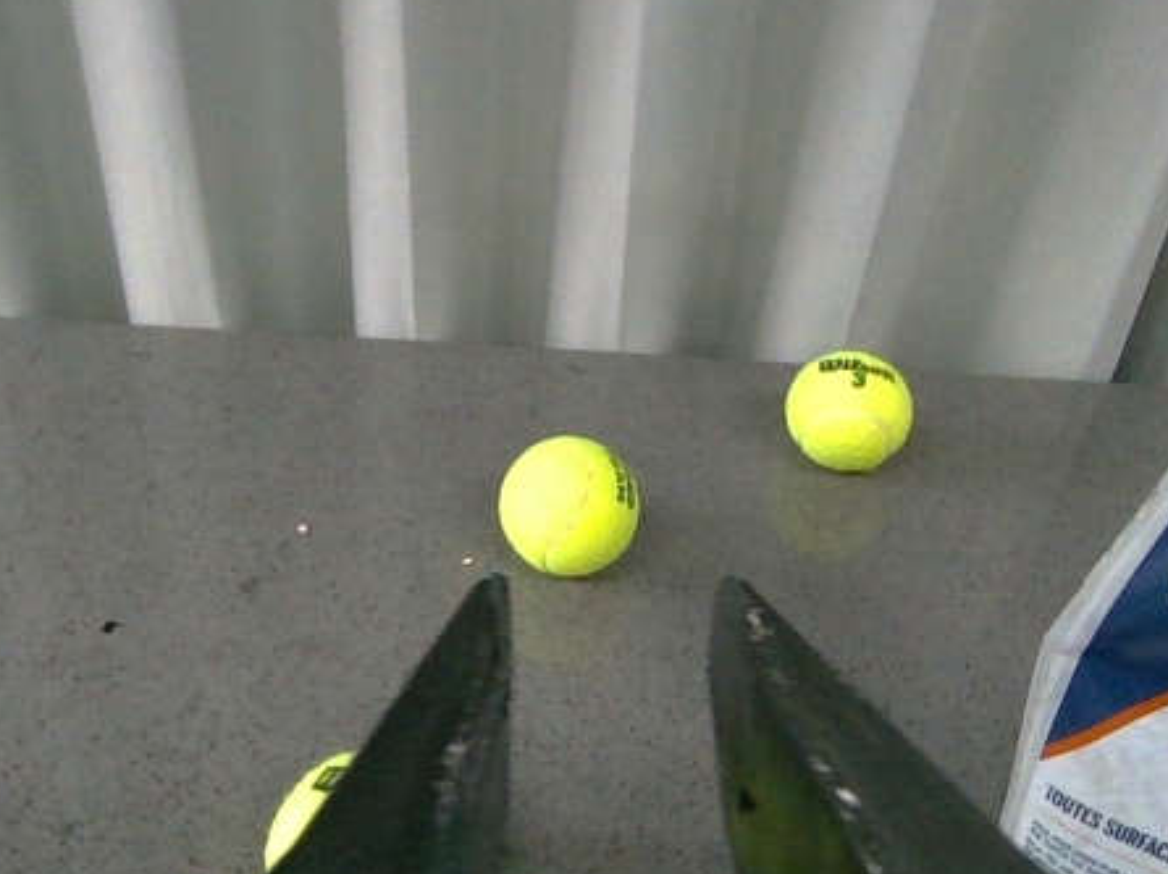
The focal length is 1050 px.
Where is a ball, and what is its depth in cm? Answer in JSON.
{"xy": [570, 507], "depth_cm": 47.6}
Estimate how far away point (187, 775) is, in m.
0.40
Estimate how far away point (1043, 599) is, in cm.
51.8
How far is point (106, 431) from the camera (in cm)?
59.5
